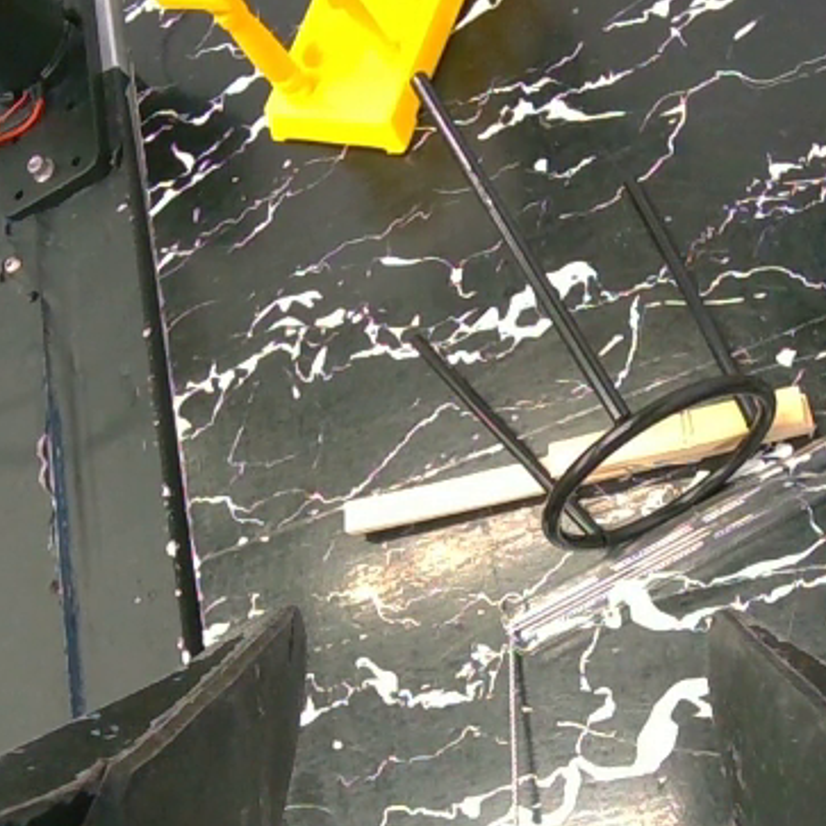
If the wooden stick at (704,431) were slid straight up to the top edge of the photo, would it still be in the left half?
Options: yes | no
no
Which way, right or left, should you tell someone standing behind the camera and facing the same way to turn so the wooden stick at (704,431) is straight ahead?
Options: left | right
right
